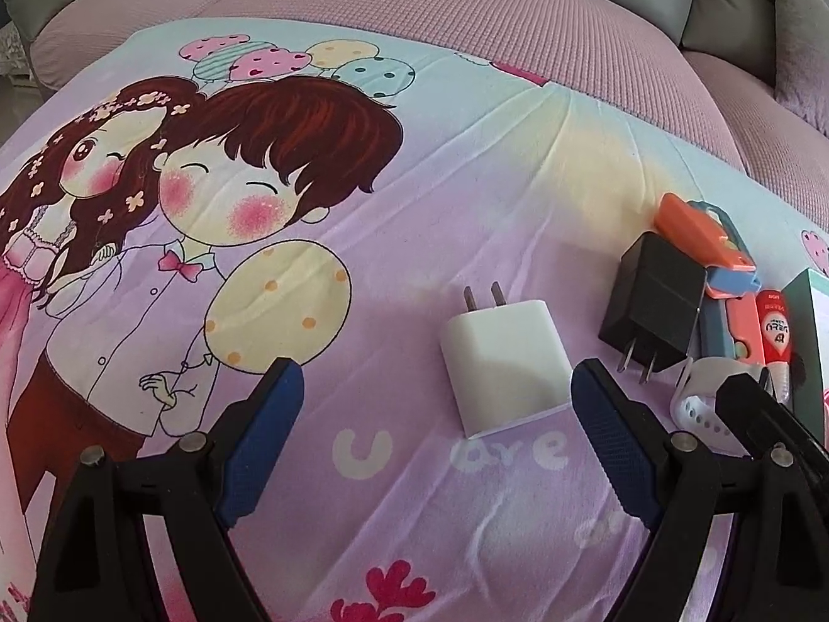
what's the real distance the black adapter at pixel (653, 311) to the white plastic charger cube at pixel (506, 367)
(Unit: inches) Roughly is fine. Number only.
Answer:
3
